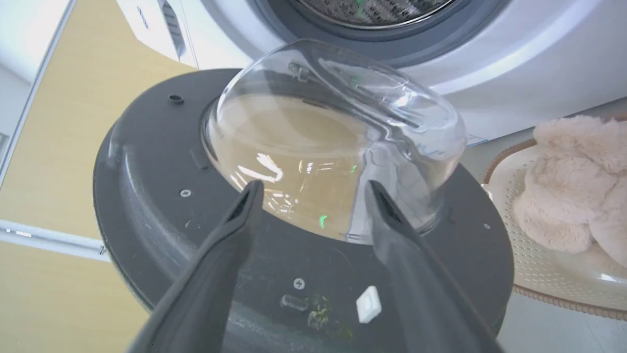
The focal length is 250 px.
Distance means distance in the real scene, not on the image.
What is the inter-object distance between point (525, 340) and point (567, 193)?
31.3cm

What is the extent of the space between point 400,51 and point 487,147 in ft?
1.223

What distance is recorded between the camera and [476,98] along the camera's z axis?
46.7 centimetres

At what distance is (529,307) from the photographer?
0.476 m

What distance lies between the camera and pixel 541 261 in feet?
1.387

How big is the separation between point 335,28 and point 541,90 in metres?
0.377

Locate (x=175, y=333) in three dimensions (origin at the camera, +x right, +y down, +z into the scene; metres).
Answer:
(-0.031, 0.035, 0.056)

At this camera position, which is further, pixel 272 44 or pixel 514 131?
pixel 514 131

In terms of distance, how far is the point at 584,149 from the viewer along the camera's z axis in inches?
13.09

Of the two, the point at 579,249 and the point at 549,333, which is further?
the point at 549,333

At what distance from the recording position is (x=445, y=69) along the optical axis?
41.9 centimetres

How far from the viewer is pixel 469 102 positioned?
482 millimetres

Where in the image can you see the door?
[338, 155]

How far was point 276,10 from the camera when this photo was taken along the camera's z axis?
0.440 metres

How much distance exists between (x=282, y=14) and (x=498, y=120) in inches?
19.09

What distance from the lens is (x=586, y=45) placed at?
0.320 metres

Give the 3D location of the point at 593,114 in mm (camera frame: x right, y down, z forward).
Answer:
(508, -112, 444)

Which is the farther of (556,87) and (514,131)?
(514,131)
